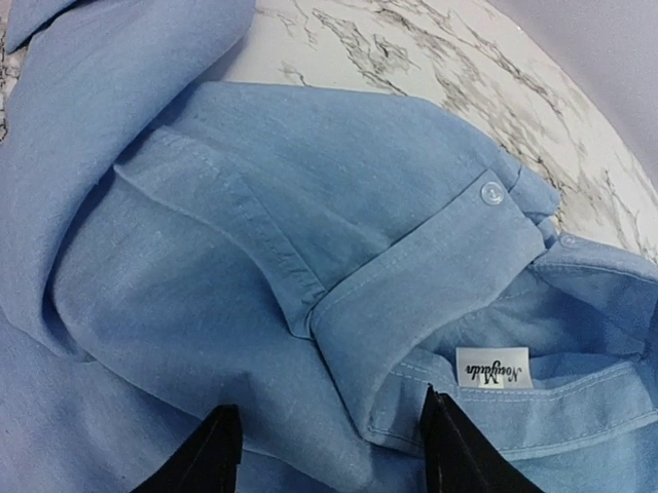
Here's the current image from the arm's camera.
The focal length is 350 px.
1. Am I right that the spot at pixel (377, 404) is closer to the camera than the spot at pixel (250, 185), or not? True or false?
true
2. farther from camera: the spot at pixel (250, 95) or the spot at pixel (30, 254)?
the spot at pixel (250, 95)
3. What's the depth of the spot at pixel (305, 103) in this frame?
14.5 cm
